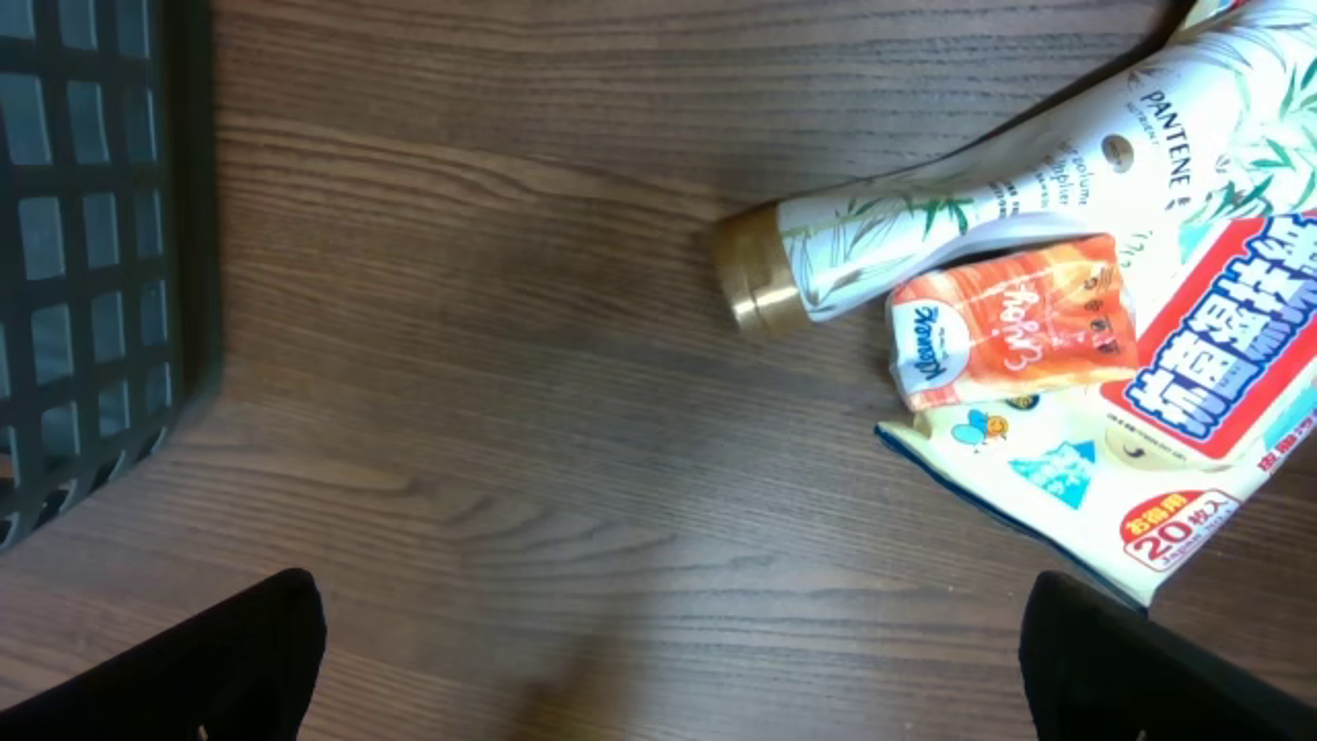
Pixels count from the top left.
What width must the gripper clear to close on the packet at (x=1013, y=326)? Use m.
About 0.047m.
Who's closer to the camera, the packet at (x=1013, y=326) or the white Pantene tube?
The white Pantene tube.
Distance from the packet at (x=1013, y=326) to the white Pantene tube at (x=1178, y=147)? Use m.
About 0.070m.
